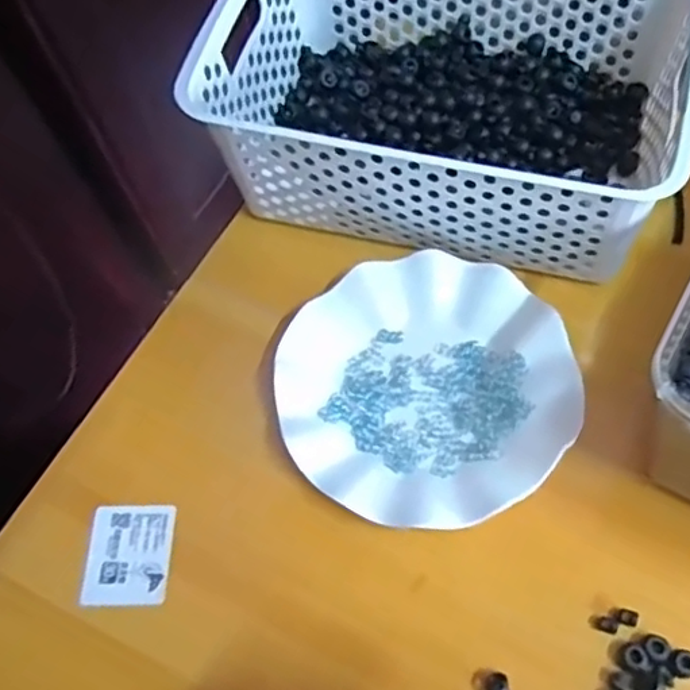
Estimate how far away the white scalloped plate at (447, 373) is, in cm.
48.3
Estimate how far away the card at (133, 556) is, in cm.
45.7
